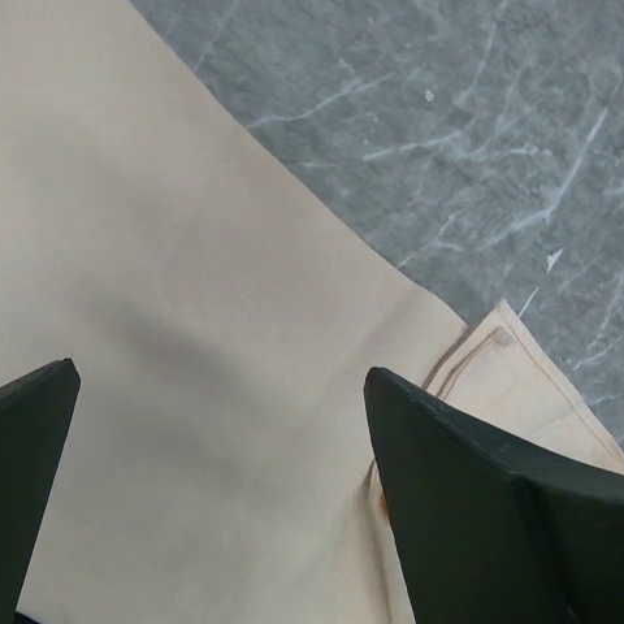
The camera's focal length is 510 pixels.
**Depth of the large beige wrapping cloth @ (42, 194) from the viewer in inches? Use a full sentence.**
The large beige wrapping cloth @ (42, 194) sits 10.9 inches from the camera.

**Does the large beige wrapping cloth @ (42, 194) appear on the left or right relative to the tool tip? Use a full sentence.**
To center on the large beige wrapping cloth @ (42, 194), the arm must translate left.

